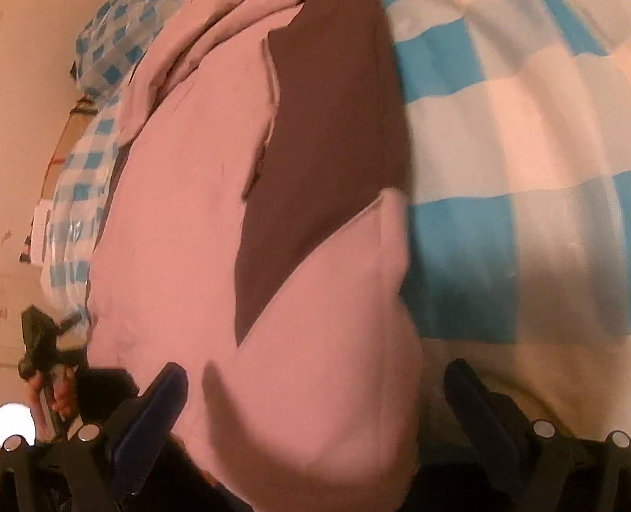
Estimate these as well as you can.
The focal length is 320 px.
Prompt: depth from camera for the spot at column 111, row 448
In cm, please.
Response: roughly 5.7 centimetres

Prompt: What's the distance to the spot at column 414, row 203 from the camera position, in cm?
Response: roughly 11.3 centimetres

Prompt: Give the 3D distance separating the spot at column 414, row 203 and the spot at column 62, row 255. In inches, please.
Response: roughly 36.7 inches

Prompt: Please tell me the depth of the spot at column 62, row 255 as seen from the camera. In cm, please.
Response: roughly 67.4 centimetres

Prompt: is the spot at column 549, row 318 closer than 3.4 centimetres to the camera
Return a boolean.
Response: false

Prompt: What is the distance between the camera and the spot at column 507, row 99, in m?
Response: roughly 0.091 metres

